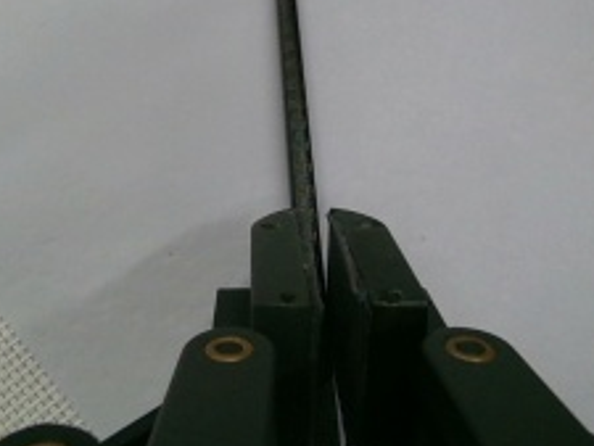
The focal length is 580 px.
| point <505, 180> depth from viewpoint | 12.7 cm. |
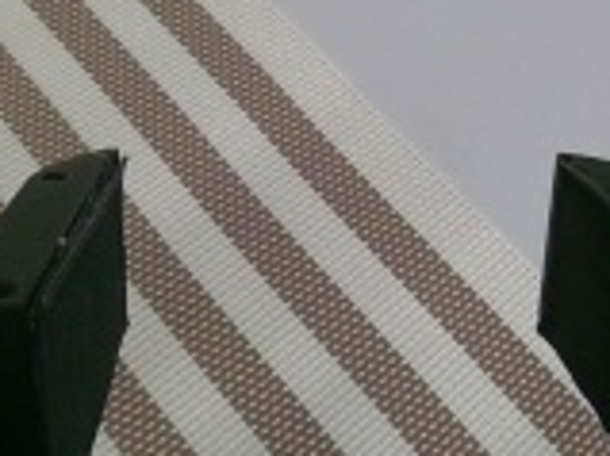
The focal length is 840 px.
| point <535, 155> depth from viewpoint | 20.2 cm. |
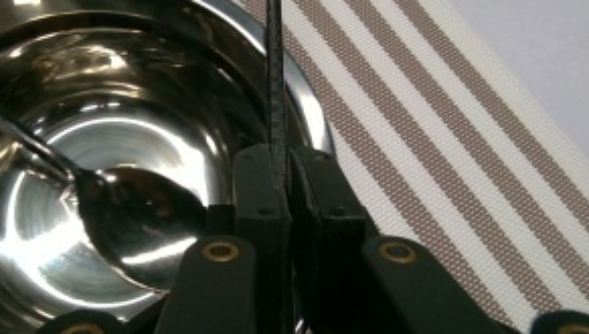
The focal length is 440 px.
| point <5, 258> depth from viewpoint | 13.9 cm. |
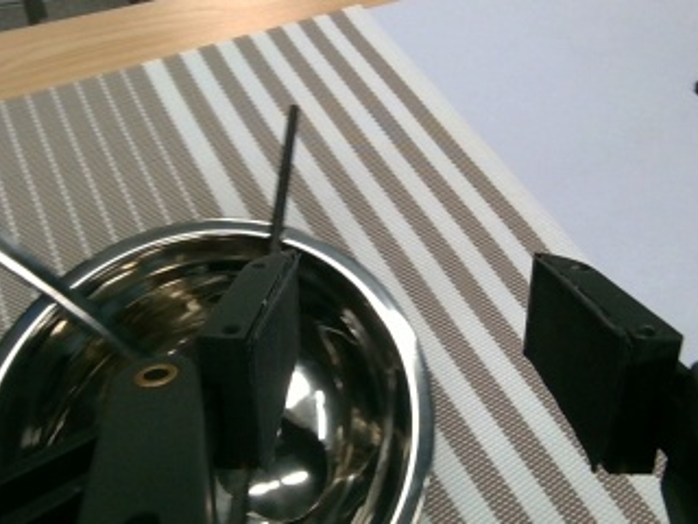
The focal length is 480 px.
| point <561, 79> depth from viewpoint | 30.5 cm. |
